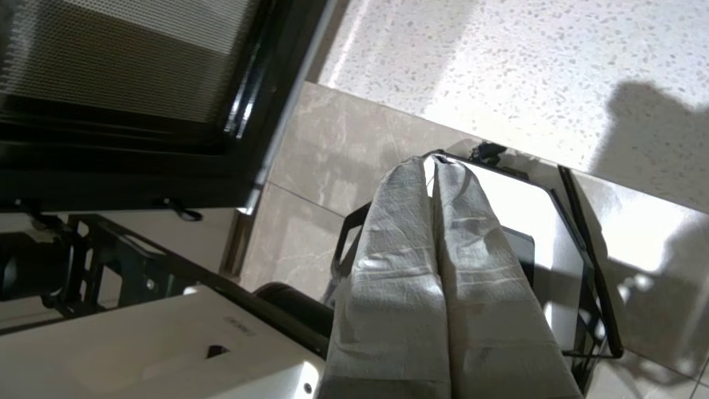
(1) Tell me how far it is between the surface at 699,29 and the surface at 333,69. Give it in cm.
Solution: Just about 26.5 cm.
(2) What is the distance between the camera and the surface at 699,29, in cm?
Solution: Roughly 28.6 cm from the viewpoint.
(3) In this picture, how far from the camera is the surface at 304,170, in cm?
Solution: Around 141.9 cm.
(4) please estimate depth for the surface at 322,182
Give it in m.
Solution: Depth: 1.392 m.
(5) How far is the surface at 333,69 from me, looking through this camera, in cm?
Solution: That's 43.8 cm.
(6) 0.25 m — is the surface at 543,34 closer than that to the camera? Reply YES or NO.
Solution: NO
